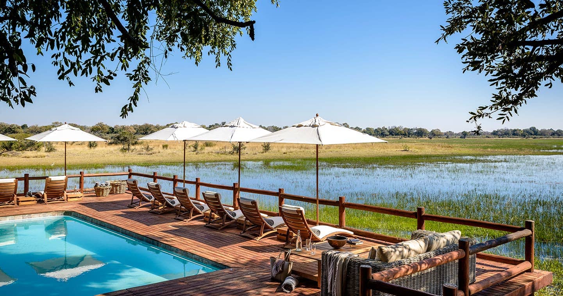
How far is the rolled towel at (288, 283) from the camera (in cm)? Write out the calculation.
Endpoints: (293, 277), (284, 292)
Real size ≈ 22.1 cm
Size in pixels = √((293 − 284)² + (292 − 277)²) = 17 px
Focal length ≈ 430 px
Depth = focal length × real size ÷ size in pixels = 430 × 22.1 ÷ 17 = 559.0 cm
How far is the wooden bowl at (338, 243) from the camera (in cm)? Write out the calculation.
Endpoints: (326, 239), (347, 239)
Real size ≈ 29.4 cm
Size in pixels = 347 − 326 = 21 px
Depth = focal length × real size ÷ size in pixels = 430 × 29.4 ÷ 21 = 602.0 cm
